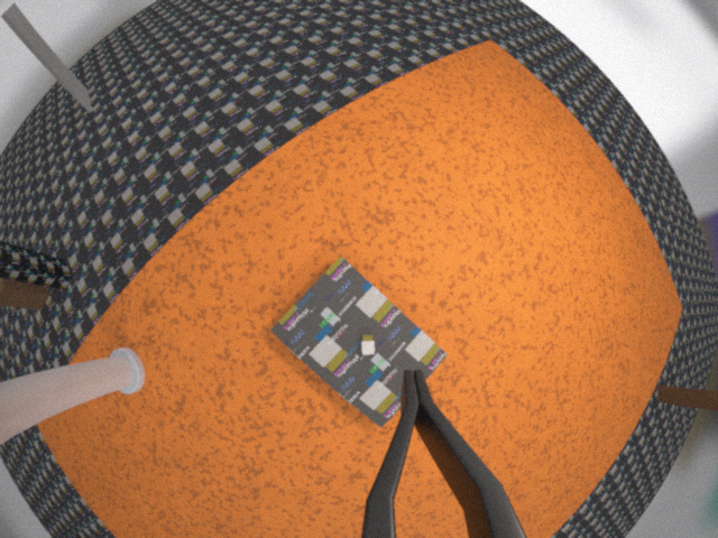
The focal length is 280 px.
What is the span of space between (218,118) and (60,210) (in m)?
1.53

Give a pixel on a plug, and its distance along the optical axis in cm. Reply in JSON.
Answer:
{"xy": [367, 345], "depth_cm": 41.2}

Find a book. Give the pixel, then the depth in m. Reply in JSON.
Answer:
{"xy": [340, 332], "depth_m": 0.422}

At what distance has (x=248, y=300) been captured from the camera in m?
0.45

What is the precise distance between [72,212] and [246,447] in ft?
7.33

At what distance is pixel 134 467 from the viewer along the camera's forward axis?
36.0 cm

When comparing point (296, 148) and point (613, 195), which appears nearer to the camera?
point (296, 148)

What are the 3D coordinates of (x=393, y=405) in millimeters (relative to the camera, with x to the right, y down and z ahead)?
(54, 215, 409)

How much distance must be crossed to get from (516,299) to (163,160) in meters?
1.94

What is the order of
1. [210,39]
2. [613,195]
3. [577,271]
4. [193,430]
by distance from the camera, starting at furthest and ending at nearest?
[210,39], [613,195], [577,271], [193,430]

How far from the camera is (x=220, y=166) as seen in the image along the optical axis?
142.2cm

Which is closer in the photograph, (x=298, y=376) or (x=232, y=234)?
(x=298, y=376)

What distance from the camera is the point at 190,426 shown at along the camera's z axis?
39.7 cm

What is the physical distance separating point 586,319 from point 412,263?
1.458 ft

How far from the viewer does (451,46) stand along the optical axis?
1757 millimetres

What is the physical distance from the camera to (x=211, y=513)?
0.36 m

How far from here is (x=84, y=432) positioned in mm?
354

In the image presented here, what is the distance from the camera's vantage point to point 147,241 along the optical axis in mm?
1316

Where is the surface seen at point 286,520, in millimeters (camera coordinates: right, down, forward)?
(-139, 484, 378)
